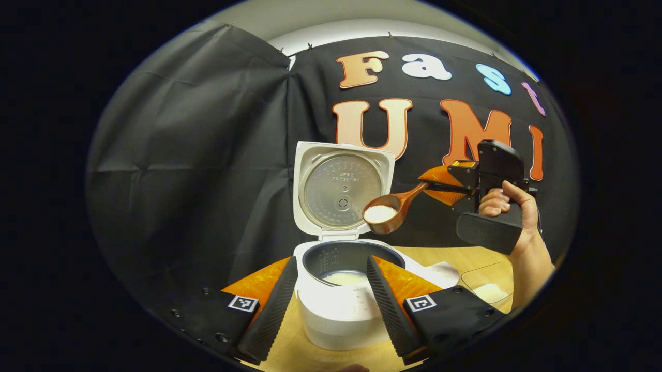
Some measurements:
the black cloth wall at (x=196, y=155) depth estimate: 428 mm
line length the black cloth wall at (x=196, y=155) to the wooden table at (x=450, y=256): 1075 mm
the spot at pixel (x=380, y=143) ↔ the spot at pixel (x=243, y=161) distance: 562 mm
